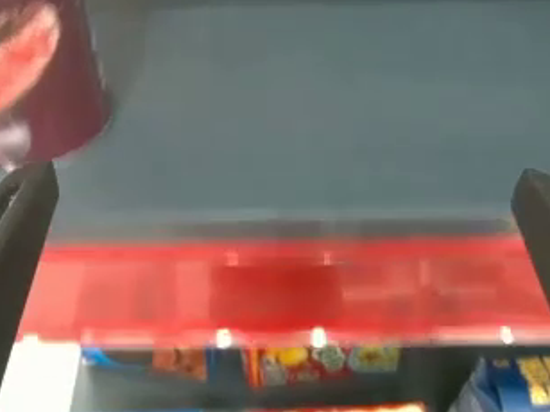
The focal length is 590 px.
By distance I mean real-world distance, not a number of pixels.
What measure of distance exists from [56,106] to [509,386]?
0.380 metres

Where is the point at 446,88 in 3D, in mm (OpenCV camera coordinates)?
(74, -50, 257)

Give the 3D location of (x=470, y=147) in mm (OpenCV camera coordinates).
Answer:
(76, -23, 233)

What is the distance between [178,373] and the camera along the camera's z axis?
588 mm

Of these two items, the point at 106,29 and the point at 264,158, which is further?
the point at 106,29

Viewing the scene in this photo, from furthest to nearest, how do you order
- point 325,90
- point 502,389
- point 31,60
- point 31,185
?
point 502,389, point 325,90, point 31,60, point 31,185

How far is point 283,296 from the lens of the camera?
0.212 meters

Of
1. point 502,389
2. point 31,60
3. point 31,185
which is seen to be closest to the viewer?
point 31,185

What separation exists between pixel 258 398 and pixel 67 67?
17.72 inches

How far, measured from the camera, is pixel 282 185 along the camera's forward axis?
0.720ft

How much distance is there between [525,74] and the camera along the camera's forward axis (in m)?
0.263

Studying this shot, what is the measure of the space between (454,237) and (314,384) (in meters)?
0.413

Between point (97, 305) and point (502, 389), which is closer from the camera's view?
point (97, 305)

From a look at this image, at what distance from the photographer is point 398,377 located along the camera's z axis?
0.594 m

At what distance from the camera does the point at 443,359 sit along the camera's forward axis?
0.611 m

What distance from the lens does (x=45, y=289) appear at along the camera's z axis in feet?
0.684

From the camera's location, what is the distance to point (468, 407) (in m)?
0.472

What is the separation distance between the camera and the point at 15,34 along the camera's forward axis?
0.183 metres

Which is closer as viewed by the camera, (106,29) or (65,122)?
(65,122)

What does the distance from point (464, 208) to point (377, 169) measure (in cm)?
3.5

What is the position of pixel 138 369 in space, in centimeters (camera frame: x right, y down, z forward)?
(-14.0, 16.9, 59.1)

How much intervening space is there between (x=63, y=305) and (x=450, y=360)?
1.610 ft

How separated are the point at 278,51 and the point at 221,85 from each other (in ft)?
0.118
